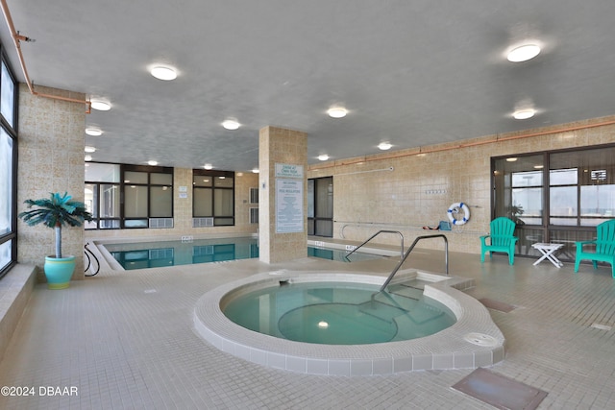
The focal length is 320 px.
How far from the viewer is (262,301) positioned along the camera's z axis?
4.09m

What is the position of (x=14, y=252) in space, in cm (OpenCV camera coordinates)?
(-365, 59, 397)

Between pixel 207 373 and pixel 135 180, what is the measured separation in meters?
11.6

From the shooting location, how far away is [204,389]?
6.07 ft

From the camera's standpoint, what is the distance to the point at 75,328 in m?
2.73

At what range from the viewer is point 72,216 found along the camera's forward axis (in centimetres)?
410

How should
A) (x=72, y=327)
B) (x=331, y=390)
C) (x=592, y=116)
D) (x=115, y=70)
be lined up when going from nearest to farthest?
(x=331, y=390)
(x=72, y=327)
(x=115, y=70)
(x=592, y=116)

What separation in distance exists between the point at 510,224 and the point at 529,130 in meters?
1.91

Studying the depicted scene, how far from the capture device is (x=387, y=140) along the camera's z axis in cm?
748

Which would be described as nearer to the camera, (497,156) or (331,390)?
(331,390)

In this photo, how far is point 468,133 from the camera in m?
6.75

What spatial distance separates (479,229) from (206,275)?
5898 millimetres

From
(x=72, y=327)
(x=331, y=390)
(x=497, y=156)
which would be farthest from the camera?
(x=497, y=156)

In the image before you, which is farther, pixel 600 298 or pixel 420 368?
pixel 600 298

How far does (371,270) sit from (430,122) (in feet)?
9.61

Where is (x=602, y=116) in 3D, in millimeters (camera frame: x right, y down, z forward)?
(5032, -1510, 5438)

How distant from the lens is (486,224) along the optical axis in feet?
23.1

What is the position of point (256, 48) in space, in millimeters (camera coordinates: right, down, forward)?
(-512, -1561, 3172)

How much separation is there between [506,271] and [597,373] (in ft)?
11.7

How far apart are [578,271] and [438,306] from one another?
10.7 feet

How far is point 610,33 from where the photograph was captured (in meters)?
2.83

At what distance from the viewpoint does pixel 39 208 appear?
3992mm
